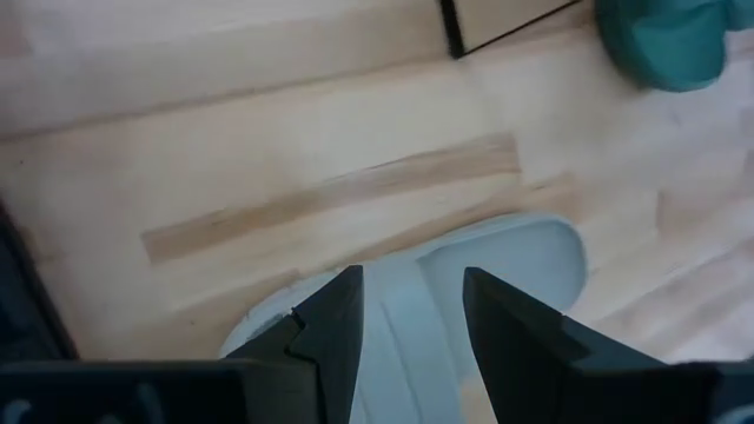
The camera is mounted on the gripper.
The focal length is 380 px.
teleop check: sideways distance from claw to the grey slide? Say it as you would aloud. right three inches
The grey slide — how far ahead of the fingertips along the approach axis? Say it as you would aloud. five inches
